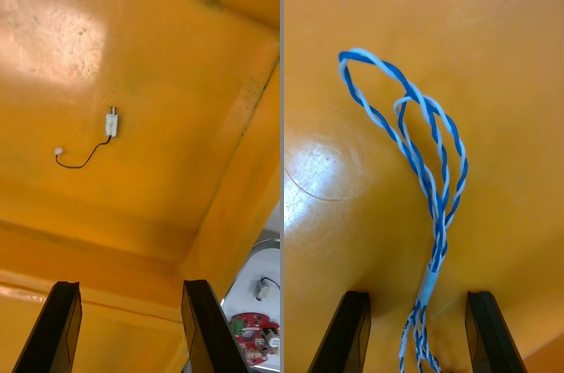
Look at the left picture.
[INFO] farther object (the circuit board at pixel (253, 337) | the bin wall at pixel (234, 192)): circuit board
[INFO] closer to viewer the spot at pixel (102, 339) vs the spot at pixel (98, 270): spot at pixel (98, 270)
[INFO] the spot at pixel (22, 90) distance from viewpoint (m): 0.218
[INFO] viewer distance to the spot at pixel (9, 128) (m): 0.230
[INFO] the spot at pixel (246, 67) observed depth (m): 0.215
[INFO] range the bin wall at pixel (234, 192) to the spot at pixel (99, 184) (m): 0.140
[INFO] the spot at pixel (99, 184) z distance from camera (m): 0.252
